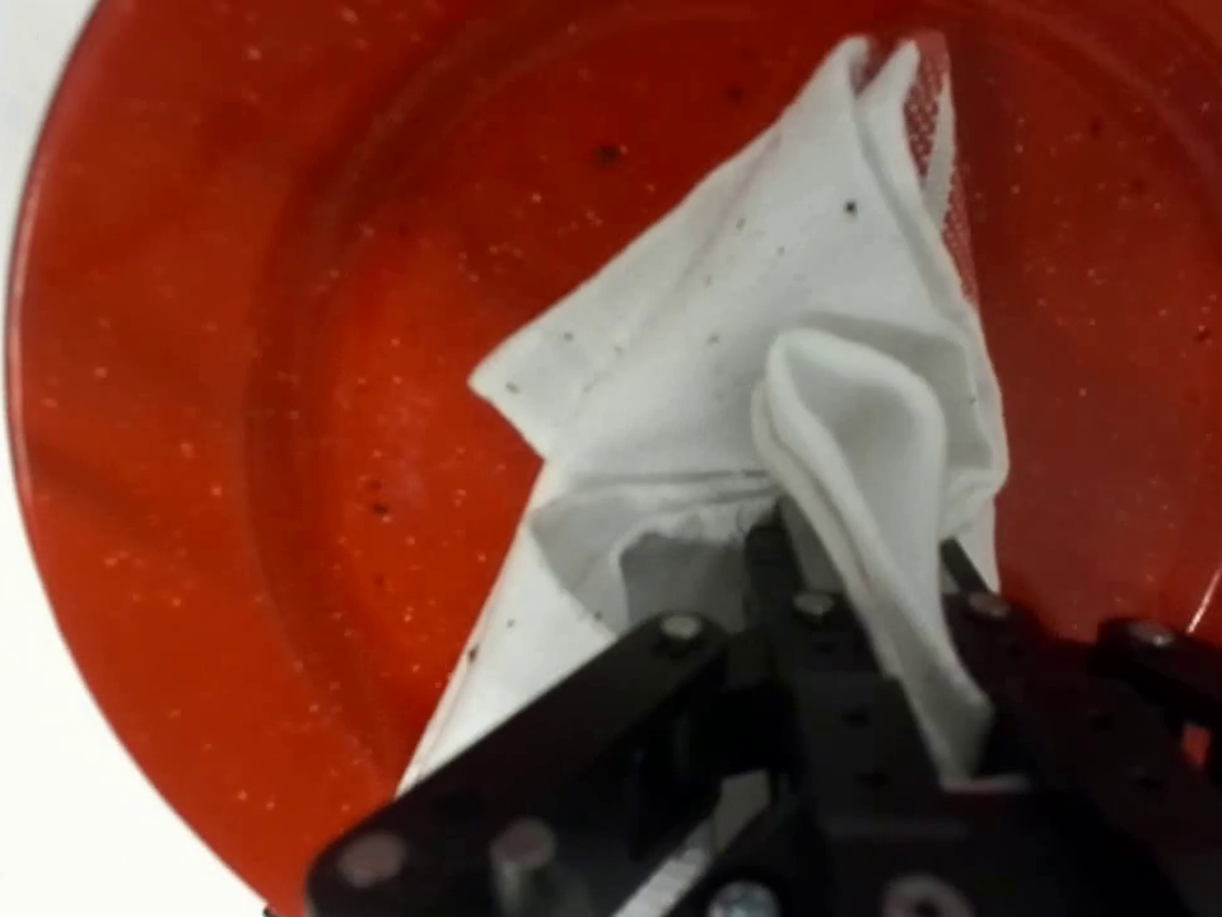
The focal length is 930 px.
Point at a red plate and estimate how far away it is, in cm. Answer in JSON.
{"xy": [339, 176], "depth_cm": 14.7}
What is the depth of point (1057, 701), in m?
0.10
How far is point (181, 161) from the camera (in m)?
0.14
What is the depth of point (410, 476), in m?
0.17
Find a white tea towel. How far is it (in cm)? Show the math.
Location: (756, 367)
Edge pixels: (501, 411), (999, 402)
Size in pixels = √((999 - 501)² + (411 - 402)²) = 498 px
Physical size ≈ 8.3 cm
Distance from the camera = focal length · physical size / size in pixels = 930 · 8.3 / 498 = 15.5 cm
